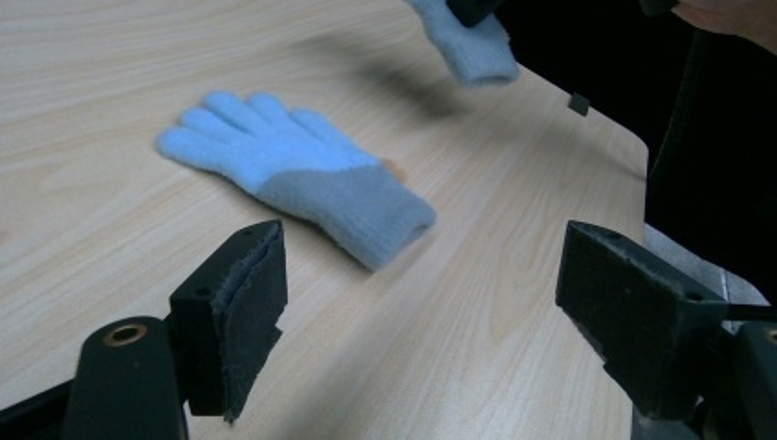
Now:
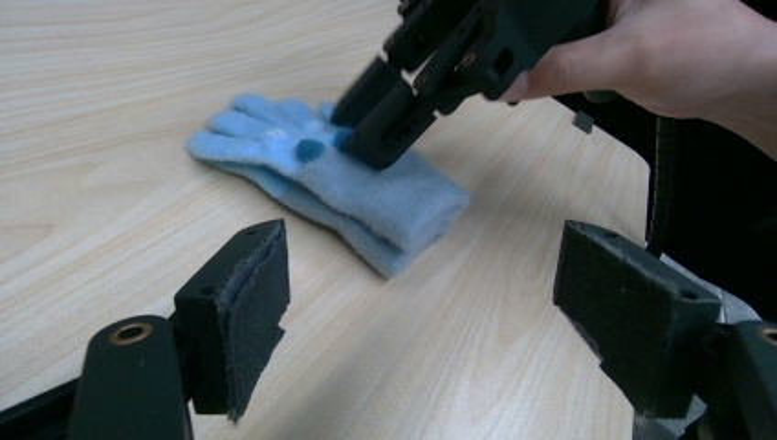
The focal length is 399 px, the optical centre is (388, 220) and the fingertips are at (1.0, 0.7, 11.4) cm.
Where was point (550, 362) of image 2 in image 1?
[544, 356]
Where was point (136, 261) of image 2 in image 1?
[99, 267]
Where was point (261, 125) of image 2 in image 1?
[231, 124]
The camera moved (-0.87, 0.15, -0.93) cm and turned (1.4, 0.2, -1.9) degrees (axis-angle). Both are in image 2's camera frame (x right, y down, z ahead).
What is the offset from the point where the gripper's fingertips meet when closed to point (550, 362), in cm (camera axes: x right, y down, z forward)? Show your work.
Match in image 1: (544, 356)
Lens distortion: small
Without the rotation = (544, 356) rotated by (-1.4, -0.2, 1.9) degrees = (539, 372)
Parallax in x = 539 − 550 = -11 px
Pixels from centre = 539 − 388 = 151 px
Depth = (focal length × move right − pixels from centre × move ahead) ÷ parallax = (399 × (-0.87) − 151 × (-0.93)) ÷ (-11) = (-347.13 − (-140.43)) ÷ (-11) = -206.7 ÷ (-11) = 18.8 cm
Right of the camera = (x − centre x) × depth ÷ focal length = (550 − 388) × 18.8 ÷ 399 = 7.6 cm
Down from the camera = (y − centre y) × depth ÷ focal length = (362 − 220) × 18.8 ÷ 399 = 6.7 cm
Offset = (right, down, depth) − fingertips = (7.6, 6.7, 18.8) − (1.0, 0.7, 11.4) = (6.6, 6.0, 7.4) cm
Between the fingers? no
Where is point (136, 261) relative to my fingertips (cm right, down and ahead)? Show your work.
Match in image 1: (99, 267)
Lens distortion: small
Without the rotation = (99, 267) rotated by (-1.4, -0.2, 1.9) degrees = (94, 267)
Parallax in x = 94 − 136 = -42 px
Pixels from centre = 94 − 388 = -294 px
Depth = (focal length × move right − pixels from centre × move ahead) ÷ parallax = (399 × (-0.87) − (-294) × (-0.93)) ÷ (-42) = (-347.13 − 273.42) ÷ (-42) = -620.55 ÷ (-42) = 14.8 cm
Right of the camera = (x − centre x) × depth ÷ focal length = (136 − 388) × 14.8 ÷ 399 = -9.3 cm
Down from the camera = (y − centre y) × depth ÷ focal length = (261 − 220) × 14.8 ÷ 399 = 1.5 cm
Offset = (right, down, depth) − fingertips = (-9.3, 1.5, 14.8) − (1.0, 0.7, 11.4) = (-10.3, 0.8, 3.4) cm
Between the fingers? no
